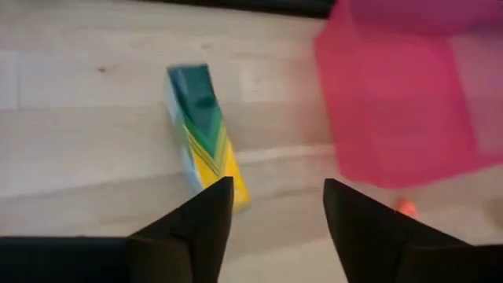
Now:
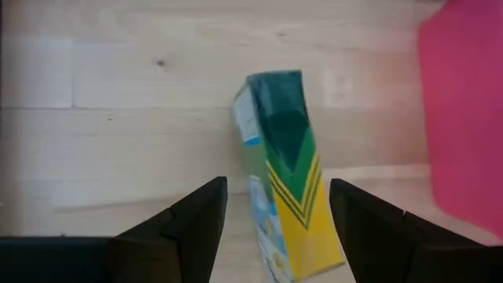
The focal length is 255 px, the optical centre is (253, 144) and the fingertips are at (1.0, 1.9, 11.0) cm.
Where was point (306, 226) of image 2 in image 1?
[218, 175]
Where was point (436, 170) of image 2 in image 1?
[338, 147]
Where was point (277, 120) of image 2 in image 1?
[192, 100]
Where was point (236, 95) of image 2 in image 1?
[164, 88]
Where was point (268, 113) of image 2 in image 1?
[185, 95]
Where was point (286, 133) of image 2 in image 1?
[199, 109]
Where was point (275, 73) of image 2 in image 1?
[190, 66]
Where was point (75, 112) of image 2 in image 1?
[22, 112]
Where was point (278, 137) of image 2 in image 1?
[194, 112]
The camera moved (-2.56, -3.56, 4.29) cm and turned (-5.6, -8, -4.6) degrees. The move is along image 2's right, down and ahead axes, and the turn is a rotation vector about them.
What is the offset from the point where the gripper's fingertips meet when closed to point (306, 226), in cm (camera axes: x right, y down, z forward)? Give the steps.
Match in image 1: (218, 175)
Lens distortion: small
With the camera's turn undone = (218, 175) rotated by (5.6, 8, 4.6) degrees = (253, 148)
Disparity in y = 148 - 226 = -78 px
Pixels from centre = 148 - 144 = 4 px
Depth = (focal length * move down - pixels from centre * move ahead) / disparity = (255 * (-3.56) - 4 * 4.29) / (-78) = (-907.8 - 17.16) / (-78) = -924.96 / (-78) = 11.9 cm
Right of the camera = (x - centre x) * depth / focal length = (306 - 253) * 11.9 / 255 = 2.5 cm
Down from the camera = (y - centre y) * depth / focal length = (226 - 144) * 11.9 / 255 = 3.8 cm
Offset = (right, down, depth) - fingertips = (2.5, 3.8, 11.9) - (1.0, 1.9, 11.0) = (1.5, 1.9, 0.9) cm
Would closing now pinch that exact spot? no
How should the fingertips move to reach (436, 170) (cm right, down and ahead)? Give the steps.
Match in image 1: (338, 147)
Lens distortion: small
With the camera's turn undone = (338, 147) rotated by (5.6, 8, 4.6) degrees = (380, 130)
Disparity in x = 380 - 436 = -56 px
Pixels from centre = 380 - 253 = 127 px
Depth = (focal length * move right - pixels from centre * move ahead) / disparity = (255 * (-2.56) - 127 * 4.29) / (-56) = (-652.8 - 544.83) / (-56) = -1197.63 / (-56) = 21.4 cm
Right of the camera = (x - centre x) * depth / focal length = (436 - 253) * 21.4 / 255 = 15.4 cm
Down from the camera = (y - centre y) * depth / focal length = (170 - 144) * 21.4 / 255 = 2.2 cm
Offset = (right, down, depth) - fingertips = (15.4, 2.2, 21.4) - (1.0, 1.9, 11.0) = (14.4, 0.3, 10.4) cm
Would closing now pinch that exact spot? no
